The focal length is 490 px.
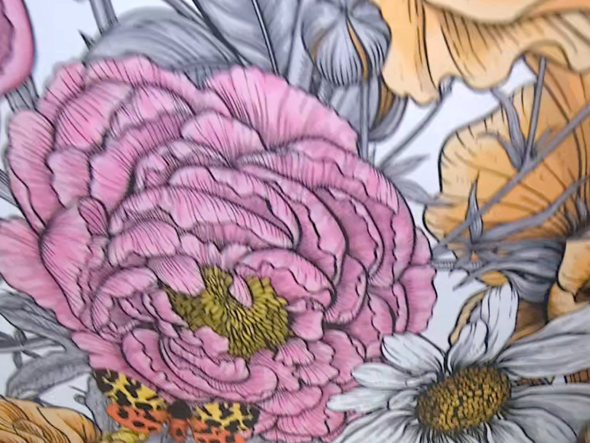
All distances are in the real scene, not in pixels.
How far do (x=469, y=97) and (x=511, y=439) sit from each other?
0.334 meters

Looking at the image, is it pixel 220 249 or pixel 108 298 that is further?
pixel 108 298

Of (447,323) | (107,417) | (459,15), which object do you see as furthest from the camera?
(107,417)

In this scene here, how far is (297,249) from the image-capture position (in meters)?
0.403

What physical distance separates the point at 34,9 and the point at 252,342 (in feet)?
0.834

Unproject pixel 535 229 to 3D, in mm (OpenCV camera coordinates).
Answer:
(178, 3, 341)

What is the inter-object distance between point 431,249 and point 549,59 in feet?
0.485

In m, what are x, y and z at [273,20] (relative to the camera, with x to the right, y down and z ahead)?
(-0.006, -0.107, 0.333)

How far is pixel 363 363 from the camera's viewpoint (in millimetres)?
444

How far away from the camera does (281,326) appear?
44.4 centimetres

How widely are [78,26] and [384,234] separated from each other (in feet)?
0.714

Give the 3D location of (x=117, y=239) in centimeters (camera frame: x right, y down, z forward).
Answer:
(-12.9, 1.9, 43.8)

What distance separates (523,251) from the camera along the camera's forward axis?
352 mm

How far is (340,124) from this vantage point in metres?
0.349

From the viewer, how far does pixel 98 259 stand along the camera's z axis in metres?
0.452

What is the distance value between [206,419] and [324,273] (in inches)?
8.89

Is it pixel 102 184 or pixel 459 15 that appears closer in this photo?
pixel 459 15

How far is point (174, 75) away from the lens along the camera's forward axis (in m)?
0.364

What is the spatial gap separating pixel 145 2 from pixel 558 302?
0.340 m

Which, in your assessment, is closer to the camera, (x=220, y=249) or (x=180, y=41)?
(x=180, y=41)

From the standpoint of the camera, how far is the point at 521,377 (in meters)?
0.409

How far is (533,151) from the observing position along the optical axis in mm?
318

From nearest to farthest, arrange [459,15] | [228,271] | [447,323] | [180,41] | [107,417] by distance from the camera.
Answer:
[459,15] < [180,41] < [447,323] < [228,271] < [107,417]
